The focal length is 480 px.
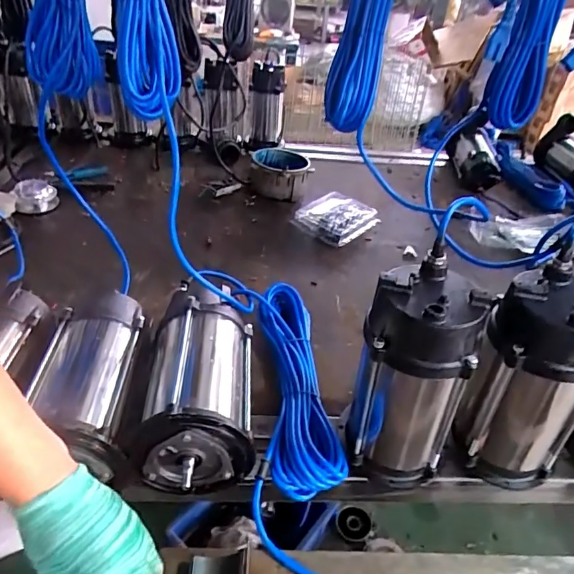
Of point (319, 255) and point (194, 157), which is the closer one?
point (319, 255)

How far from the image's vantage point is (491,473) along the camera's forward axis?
23.64 inches

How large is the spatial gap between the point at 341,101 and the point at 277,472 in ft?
1.62

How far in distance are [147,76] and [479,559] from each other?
0.68 m

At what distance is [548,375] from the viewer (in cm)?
50.0

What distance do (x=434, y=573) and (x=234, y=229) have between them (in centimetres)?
72.9

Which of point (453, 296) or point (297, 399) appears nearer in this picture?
point (453, 296)

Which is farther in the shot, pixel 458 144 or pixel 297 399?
pixel 458 144

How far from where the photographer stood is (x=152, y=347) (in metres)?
0.66

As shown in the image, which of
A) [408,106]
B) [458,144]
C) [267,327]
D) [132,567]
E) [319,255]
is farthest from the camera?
[408,106]

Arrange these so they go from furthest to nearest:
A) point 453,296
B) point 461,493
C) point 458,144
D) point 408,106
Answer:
point 408,106, point 458,144, point 461,493, point 453,296

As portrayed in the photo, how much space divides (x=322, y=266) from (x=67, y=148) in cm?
82.9

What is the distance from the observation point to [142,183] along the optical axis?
1173 millimetres

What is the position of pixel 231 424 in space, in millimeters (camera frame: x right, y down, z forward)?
(-58, 145, 505)

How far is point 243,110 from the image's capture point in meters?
1.26

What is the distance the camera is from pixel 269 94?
1.23 meters

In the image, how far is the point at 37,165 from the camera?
1.26 meters

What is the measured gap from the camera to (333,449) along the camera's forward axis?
59.1 centimetres

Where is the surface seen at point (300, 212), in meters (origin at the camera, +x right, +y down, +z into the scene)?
(0.030, -0.164, 1.058)

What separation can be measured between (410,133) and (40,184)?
1940 mm

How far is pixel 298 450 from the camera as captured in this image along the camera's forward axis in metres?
0.59

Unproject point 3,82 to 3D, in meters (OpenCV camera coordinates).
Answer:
(-0.687, -0.495, 1.161)

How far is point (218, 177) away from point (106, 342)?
2.066 ft
